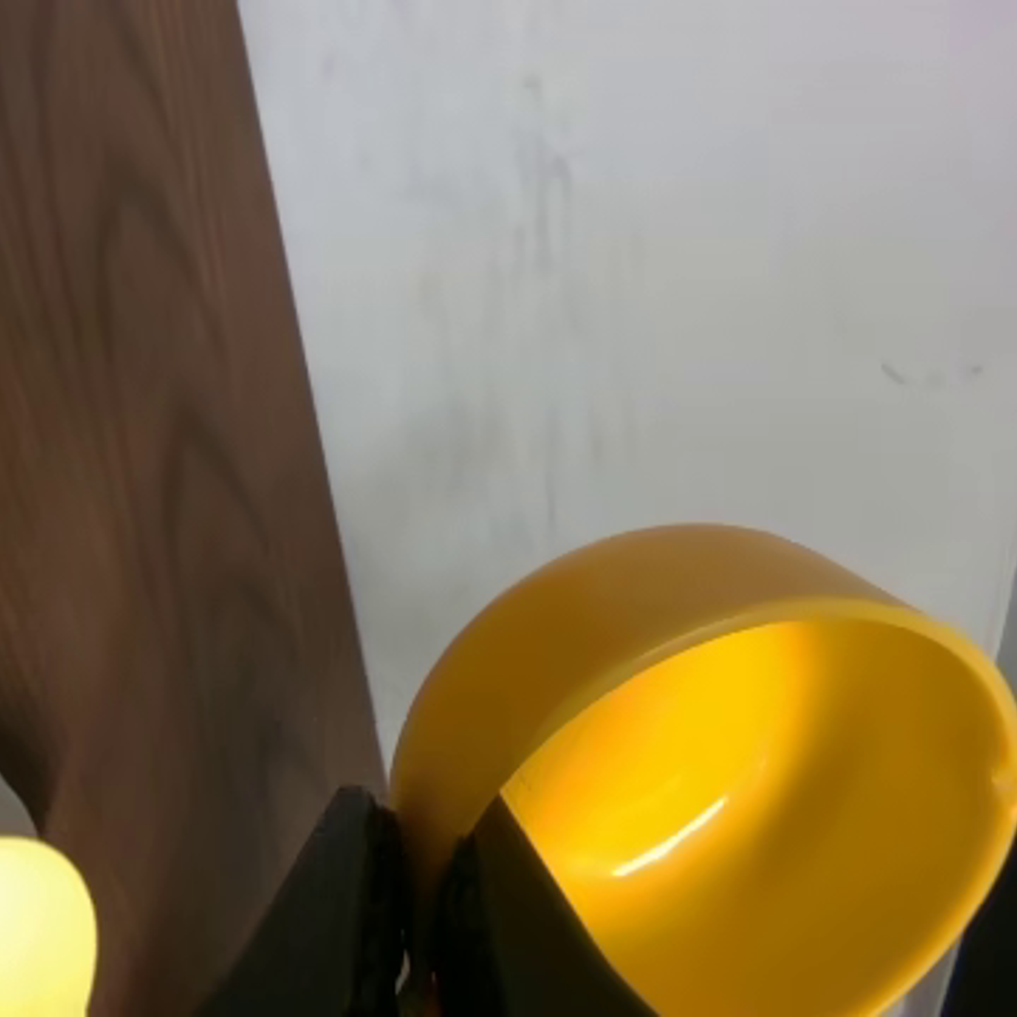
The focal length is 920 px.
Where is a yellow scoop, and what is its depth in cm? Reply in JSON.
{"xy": [735, 730], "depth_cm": 11.6}
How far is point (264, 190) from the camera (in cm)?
45.3
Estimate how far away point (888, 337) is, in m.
0.37
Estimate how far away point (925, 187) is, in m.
0.34
